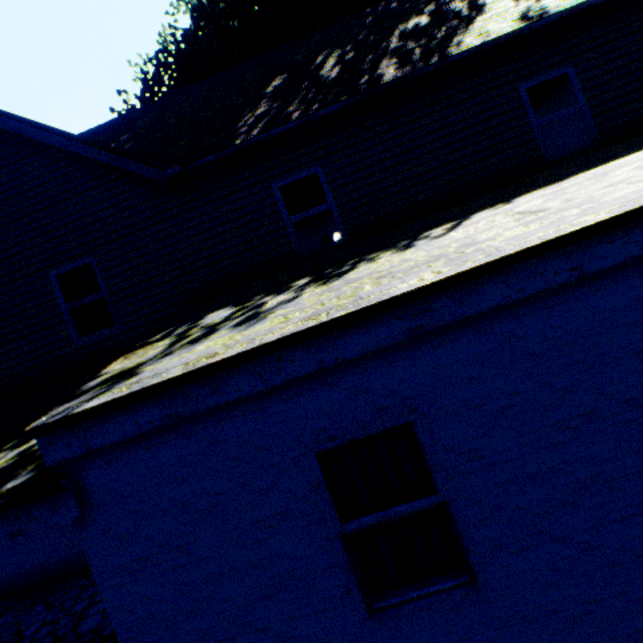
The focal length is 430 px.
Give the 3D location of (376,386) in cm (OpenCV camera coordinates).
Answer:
(44, 51, 346)

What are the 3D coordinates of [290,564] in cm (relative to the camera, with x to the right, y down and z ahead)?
(-26, 201, 366)

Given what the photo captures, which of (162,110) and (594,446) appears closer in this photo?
(594,446)

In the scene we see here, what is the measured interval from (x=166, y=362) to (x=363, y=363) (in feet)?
6.18

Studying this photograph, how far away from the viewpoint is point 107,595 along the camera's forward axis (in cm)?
383

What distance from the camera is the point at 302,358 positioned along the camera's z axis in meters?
3.43

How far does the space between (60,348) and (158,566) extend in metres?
6.79

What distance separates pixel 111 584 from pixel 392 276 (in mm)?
3625

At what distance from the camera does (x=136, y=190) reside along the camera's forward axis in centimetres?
855

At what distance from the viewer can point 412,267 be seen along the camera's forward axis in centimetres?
390

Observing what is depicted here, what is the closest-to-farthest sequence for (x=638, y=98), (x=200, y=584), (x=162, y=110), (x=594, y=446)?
(x=594, y=446) → (x=200, y=584) → (x=638, y=98) → (x=162, y=110)

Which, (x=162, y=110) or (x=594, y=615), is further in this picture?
(x=162, y=110)

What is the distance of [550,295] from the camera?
3.29 metres

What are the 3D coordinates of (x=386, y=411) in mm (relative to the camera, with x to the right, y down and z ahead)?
(520, 717, 3475)

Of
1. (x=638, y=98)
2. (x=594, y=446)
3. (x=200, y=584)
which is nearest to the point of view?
(x=594, y=446)

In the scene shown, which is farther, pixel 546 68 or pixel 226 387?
pixel 546 68

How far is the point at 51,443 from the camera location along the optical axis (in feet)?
12.1

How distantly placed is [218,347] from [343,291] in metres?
1.26

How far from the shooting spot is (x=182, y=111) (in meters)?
11.4

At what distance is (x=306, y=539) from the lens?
3.63 m

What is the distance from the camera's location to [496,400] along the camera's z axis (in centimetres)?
339

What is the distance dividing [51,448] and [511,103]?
8841mm

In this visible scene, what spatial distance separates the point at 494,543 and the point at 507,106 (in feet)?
24.8
